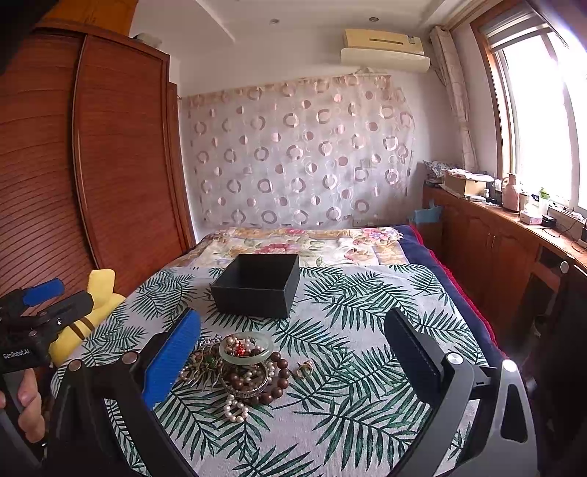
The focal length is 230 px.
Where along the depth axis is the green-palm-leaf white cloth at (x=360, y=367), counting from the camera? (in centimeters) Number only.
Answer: 24.5
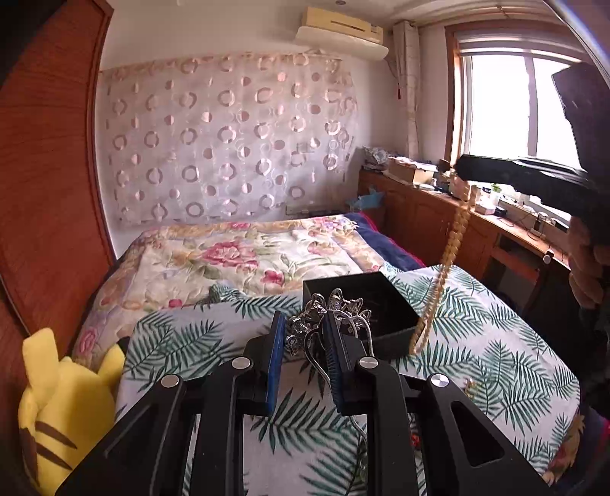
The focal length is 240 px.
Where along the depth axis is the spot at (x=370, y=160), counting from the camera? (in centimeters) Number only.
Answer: 208.4
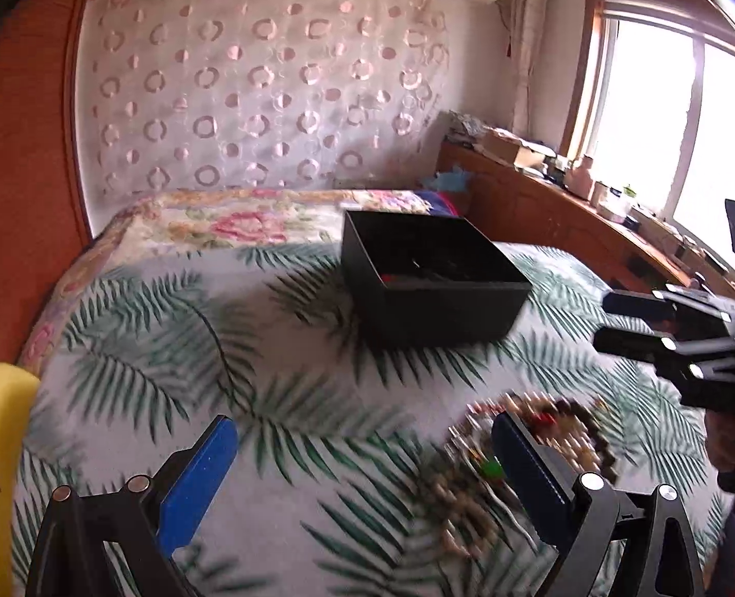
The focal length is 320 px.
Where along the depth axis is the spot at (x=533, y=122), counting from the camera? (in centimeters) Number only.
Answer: 171.1
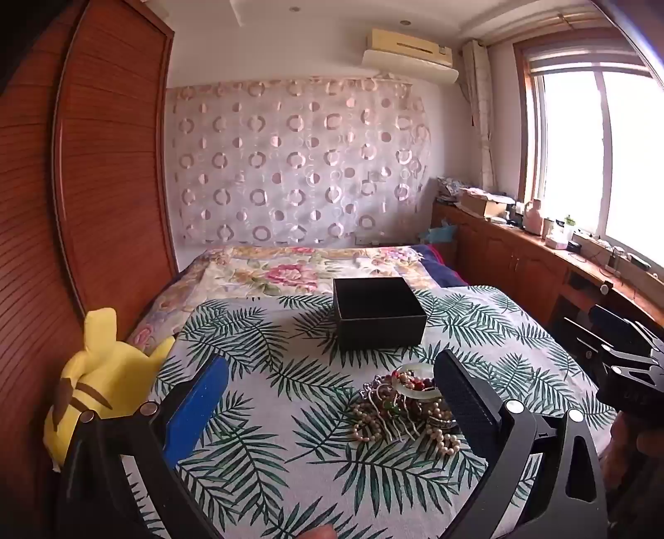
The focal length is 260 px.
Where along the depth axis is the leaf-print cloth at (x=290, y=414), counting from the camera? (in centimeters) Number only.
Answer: 26.2
